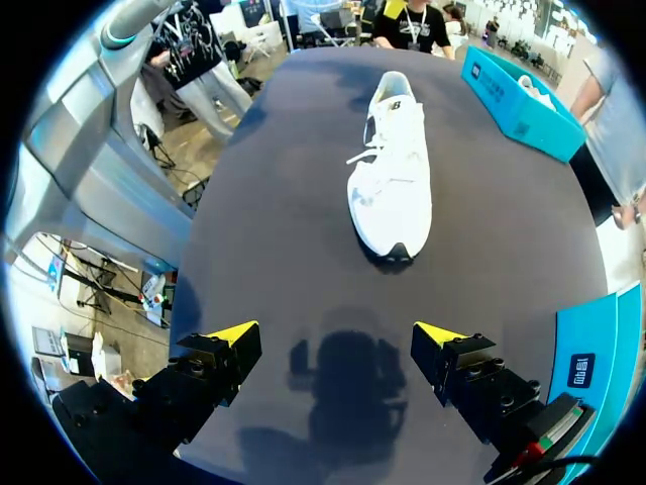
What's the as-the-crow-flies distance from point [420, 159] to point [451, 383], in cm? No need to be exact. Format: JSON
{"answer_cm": 23}
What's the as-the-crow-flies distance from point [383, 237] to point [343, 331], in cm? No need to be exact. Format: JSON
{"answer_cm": 12}
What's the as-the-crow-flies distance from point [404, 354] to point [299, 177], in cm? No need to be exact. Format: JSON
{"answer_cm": 29}
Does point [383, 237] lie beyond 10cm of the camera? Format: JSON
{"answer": true}
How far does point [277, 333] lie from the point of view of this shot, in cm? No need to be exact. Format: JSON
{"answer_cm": 24}
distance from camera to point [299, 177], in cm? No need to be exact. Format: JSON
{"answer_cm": 32}
